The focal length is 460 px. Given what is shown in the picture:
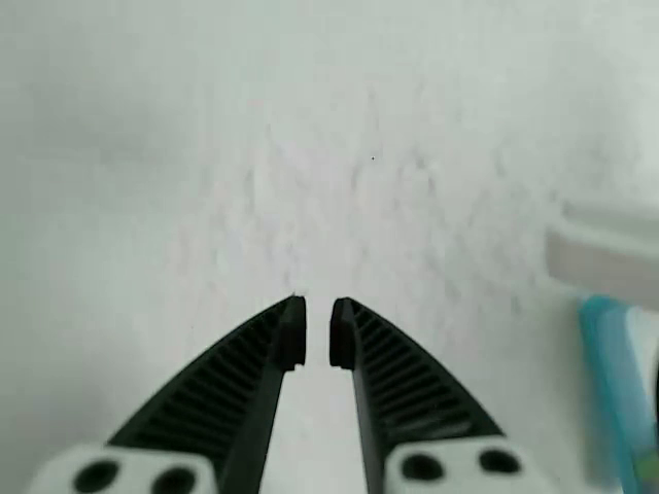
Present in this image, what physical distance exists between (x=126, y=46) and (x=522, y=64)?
23.0cm

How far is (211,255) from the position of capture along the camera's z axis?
0.882 ft

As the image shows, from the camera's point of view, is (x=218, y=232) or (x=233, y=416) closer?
(x=233, y=416)

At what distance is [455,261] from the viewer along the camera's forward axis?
0.267 metres

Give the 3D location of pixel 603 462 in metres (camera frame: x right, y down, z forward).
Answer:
(0.155, 0.122, 0.262)

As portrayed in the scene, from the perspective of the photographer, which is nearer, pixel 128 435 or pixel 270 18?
pixel 128 435

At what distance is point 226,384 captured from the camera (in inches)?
3.86

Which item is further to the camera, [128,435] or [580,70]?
[580,70]

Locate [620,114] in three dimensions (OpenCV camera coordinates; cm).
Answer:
(16.7, -7.5, 26.8)

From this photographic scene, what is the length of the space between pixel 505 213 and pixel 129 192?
217mm

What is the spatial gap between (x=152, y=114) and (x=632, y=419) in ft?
1.046

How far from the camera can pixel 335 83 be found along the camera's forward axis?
0.270m

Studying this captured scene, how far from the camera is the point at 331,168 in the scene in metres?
0.269

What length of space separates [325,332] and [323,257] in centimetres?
4.3

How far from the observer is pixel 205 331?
0.881 feet

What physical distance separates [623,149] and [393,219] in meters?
0.137

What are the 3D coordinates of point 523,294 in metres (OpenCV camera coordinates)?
(0.110, 0.028, 0.266)

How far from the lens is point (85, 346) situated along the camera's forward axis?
269 millimetres

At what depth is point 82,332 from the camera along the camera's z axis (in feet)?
0.883

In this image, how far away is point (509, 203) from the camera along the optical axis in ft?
0.877

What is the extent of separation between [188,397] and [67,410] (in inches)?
8.82
